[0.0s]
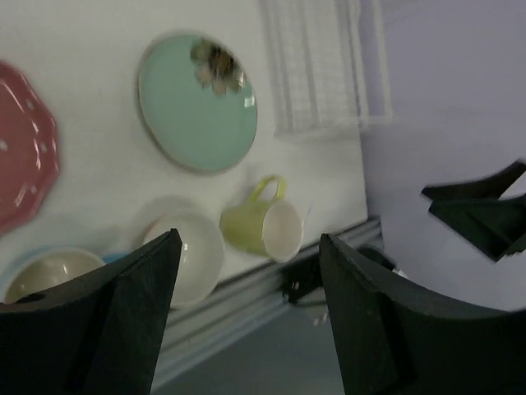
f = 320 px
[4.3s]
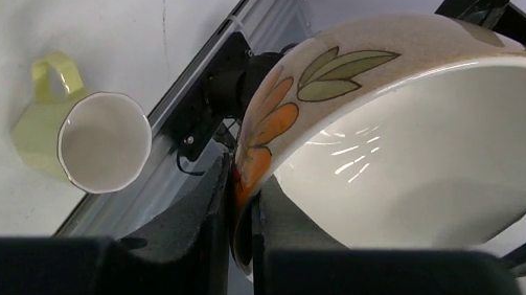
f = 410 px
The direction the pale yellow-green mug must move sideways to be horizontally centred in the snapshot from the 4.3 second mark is right.
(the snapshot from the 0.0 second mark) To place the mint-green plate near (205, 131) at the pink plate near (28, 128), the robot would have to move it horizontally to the left in the image.
